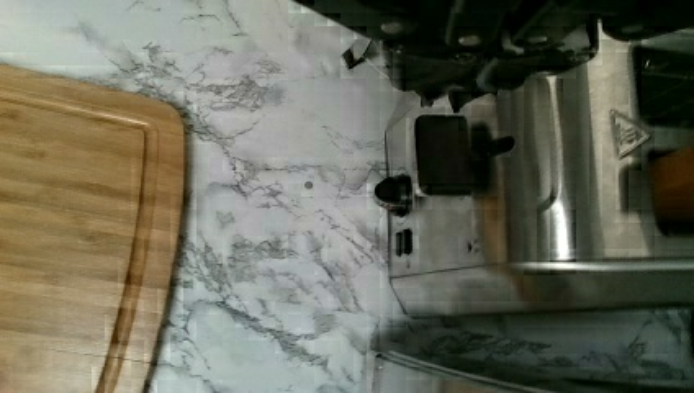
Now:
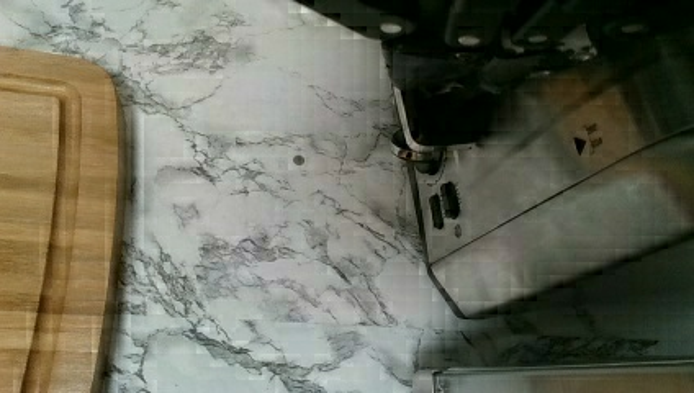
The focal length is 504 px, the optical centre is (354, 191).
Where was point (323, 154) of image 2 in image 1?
[327, 182]
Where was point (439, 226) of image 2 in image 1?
[399, 255]
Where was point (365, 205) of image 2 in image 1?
[353, 223]
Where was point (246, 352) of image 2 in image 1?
[257, 321]
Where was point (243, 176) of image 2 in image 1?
[267, 194]
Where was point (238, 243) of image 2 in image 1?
[259, 243]
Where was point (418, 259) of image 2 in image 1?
[385, 267]
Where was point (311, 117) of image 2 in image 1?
[322, 152]
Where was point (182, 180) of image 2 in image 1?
[224, 194]
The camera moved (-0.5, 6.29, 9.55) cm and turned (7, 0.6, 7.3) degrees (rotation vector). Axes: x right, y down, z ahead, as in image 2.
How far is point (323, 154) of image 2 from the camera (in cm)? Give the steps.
In image 1: (327, 182)
Lens distortion: small
Without the rotation = (327, 182) rotated by (-7, -0.6, -7.3) degrees = (325, 247)
Shift in y = 247 - 154 = 93 px
Pixels from centre = 247 - 191 = 56 px
Depth = (focal length × move down - pixels from centre × move ahead) / shift = (504 × 6.29 - 56 × 9.55) / 93 = (3170.16 - 534.8) / 93 = 2635.36 / 93 = 28.3 cm
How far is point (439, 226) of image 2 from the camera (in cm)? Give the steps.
In image 1: (399, 255)
Lens distortion: small
Without the rotation = (399, 255) rotated by (-7, -0.6, -7.3) degrees = (407, 312)
Shift in y = 312 - 226 = 86 px
Pixels from centre = 312 - 191 = 121 px
Depth = (focal length × move down - pixels from centre × move ahead) / shift = (504 × 6.29 - 121 × 9.55) / 86 = (3170.16 - 1155.55) / 86 = 2014.61 / 86 = 23.4 cm
